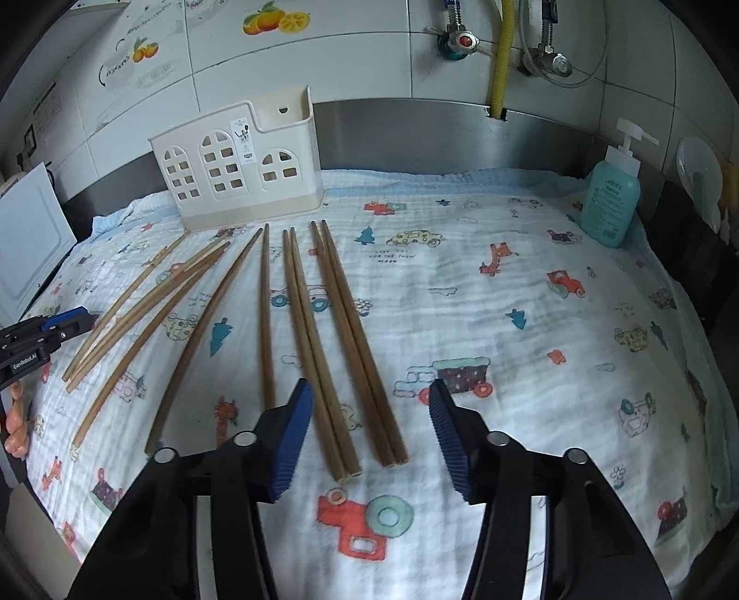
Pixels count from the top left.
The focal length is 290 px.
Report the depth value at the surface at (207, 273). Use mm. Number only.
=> 237
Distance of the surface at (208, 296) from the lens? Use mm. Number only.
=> 215
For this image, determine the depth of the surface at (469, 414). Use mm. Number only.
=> 88
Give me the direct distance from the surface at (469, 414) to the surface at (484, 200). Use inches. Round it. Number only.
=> 12
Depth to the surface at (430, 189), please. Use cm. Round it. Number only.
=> 33
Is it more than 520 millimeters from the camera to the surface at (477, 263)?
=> Nope.
